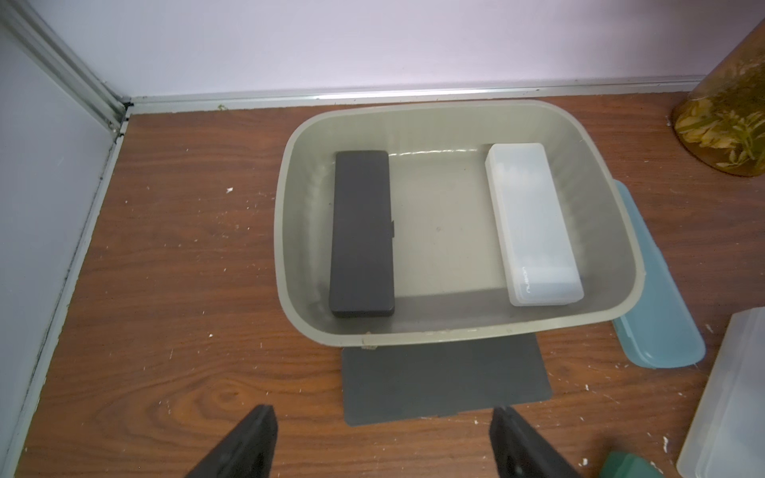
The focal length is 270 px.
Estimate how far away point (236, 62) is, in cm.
40.5
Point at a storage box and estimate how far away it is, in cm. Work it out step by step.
Location: (452, 302)
Opposite edges: (274, 234), (624, 207)
Apparent size = sqrt((624 - 274)^2 + (234 - 207)^2) = 351 px
Real size ≈ 36.2 cm
Distance from the camera = focal length * real size / apparent size = 270 * 36.2 / 351 = 27.8 cm
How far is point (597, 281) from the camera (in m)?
0.290
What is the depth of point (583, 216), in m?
0.318
